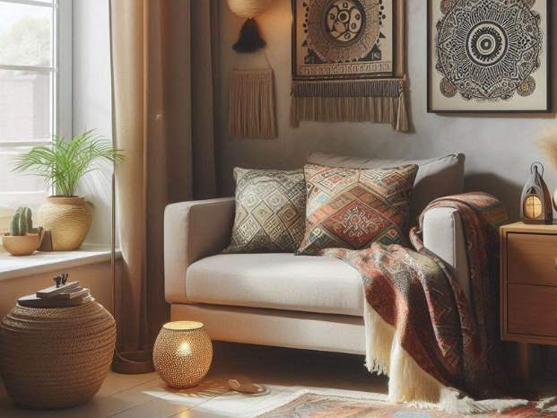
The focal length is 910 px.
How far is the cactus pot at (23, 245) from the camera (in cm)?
359.4
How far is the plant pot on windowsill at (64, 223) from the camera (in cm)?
374.6
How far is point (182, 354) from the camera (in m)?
3.24
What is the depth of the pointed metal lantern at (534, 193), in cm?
334.4
